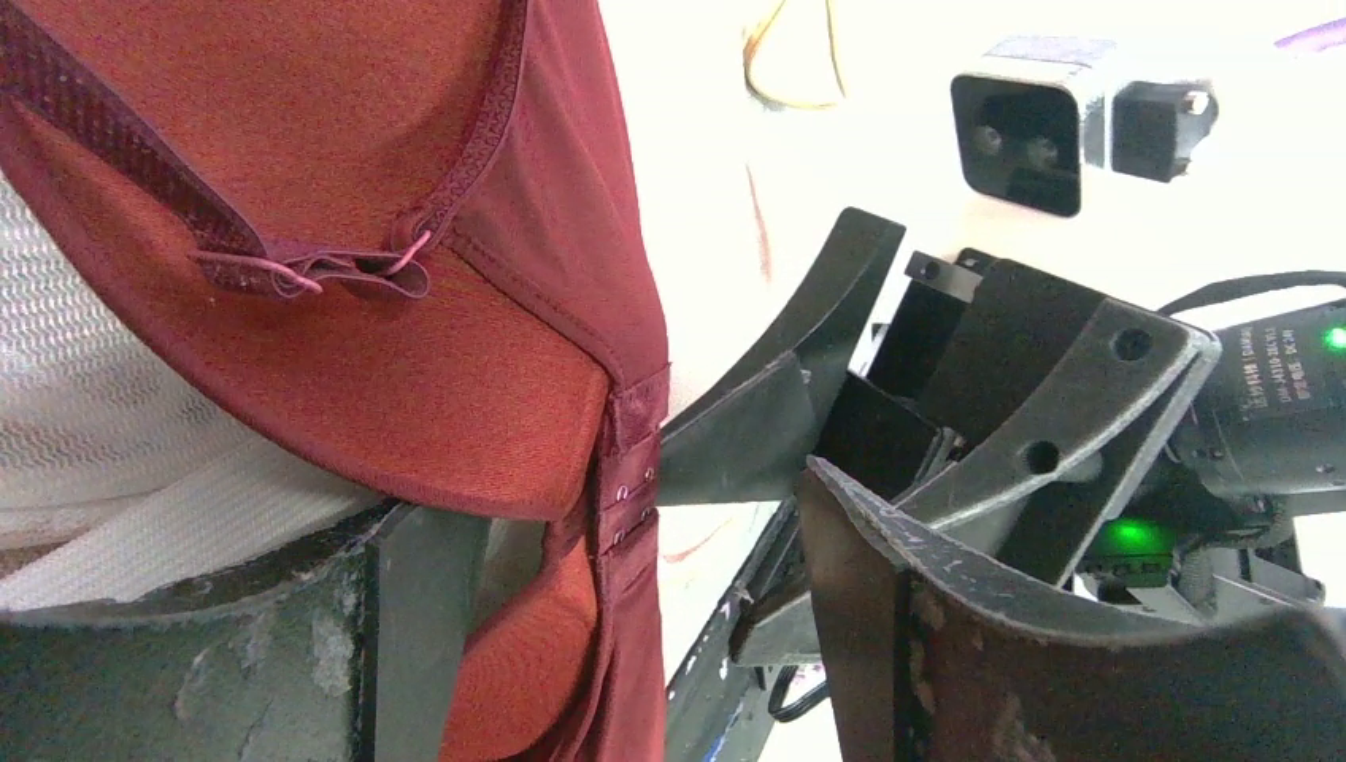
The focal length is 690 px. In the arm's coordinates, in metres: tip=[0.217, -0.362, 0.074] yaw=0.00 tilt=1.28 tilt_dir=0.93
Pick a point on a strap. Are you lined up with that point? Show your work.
Strap: pixel (249, 262)
Where the gripper would land if lowered straight down: (599, 462)
Error right in the picture: about -0.070 m
Error up in the picture: about 0.035 m
Picture right, in the arm's axes = (cos(yaw), sin(yaw)) = (cos(0.00), sin(0.00)) = (1.000, 0.000)
Picture up, in the arm's axes = (-sin(yaw), cos(yaw)) = (0.000, 1.000)
Move = error right * picture right + error up * picture up = -0.070 * (1.000, 0.000) + 0.035 * (0.000, 1.000) = (-0.070, 0.035) m
Goal = tip + move = (0.217, -0.362) + (-0.070, 0.035) = (0.147, -0.327) m
Length of the move = sqrt((-0.070)^2 + 0.035^2) = 0.078 m
Lined up (within 0.02 m)? 0.078 >= 0.02, so no
